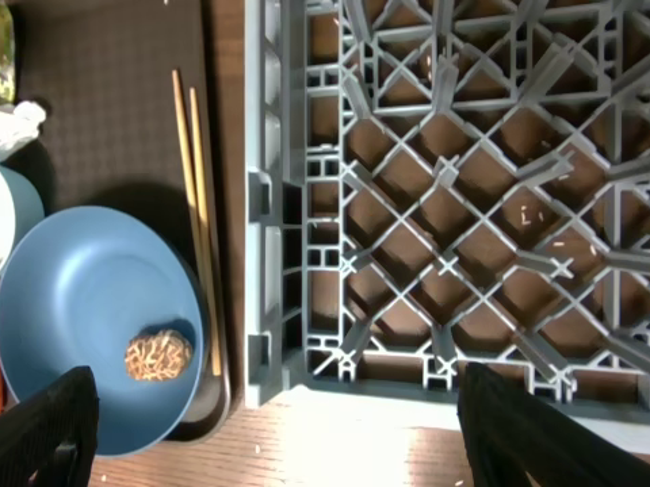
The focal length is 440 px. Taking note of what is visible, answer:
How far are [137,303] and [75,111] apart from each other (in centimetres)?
18.8

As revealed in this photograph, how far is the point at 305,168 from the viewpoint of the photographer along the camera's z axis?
12.92 inches

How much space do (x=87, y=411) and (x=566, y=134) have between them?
30.9 cm

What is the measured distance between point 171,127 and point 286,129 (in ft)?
0.427

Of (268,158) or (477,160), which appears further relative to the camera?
(477,160)

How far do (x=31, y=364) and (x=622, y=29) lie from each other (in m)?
0.508

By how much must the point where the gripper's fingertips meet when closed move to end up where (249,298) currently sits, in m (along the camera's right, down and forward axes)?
(-0.034, -0.003, 0.157)

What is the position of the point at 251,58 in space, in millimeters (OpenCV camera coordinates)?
(-42, -106, 248)

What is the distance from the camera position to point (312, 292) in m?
0.342

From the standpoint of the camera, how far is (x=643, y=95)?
0.948 feet

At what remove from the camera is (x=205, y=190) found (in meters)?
0.354

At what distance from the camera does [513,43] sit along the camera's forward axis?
11.75 inches

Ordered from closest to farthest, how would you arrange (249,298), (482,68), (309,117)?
(249,298) < (482,68) < (309,117)

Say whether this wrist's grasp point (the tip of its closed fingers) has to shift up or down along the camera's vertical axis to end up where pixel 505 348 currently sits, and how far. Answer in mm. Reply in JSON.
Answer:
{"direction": "down", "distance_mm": 37}

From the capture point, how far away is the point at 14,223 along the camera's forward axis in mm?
346

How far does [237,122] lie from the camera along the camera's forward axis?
1.164 feet

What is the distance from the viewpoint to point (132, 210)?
1.229 feet

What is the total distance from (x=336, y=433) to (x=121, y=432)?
0.175m

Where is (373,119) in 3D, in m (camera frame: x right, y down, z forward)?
(0.034, -0.089, 0.319)

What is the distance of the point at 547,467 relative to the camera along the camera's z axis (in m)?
0.072

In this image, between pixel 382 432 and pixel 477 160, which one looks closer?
pixel 477 160

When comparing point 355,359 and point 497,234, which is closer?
point 355,359

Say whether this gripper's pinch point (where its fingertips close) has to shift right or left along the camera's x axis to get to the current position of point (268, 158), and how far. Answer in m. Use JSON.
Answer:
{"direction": "left", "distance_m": 0.024}

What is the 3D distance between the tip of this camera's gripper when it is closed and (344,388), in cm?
24.0

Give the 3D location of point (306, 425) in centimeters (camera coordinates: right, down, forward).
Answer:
(-1.5, 14.6, 35.4)

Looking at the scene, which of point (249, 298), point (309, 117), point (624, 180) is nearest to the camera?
point (249, 298)

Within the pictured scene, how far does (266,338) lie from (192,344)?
0.117 m
